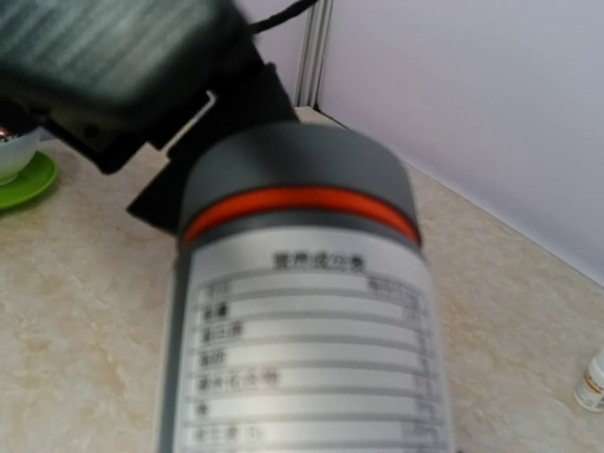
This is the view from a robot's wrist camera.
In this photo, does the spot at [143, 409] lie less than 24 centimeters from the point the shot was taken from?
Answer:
No.
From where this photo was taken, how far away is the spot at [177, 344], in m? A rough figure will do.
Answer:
Estimated at 0.07 meters.
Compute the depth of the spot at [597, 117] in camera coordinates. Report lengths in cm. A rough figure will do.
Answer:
52 centimeters from the camera.
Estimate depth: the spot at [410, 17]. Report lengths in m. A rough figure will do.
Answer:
0.71 meters or so.
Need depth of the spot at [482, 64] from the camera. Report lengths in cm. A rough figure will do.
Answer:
The depth is 63 centimeters.
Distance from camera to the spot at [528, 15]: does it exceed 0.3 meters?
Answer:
Yes.
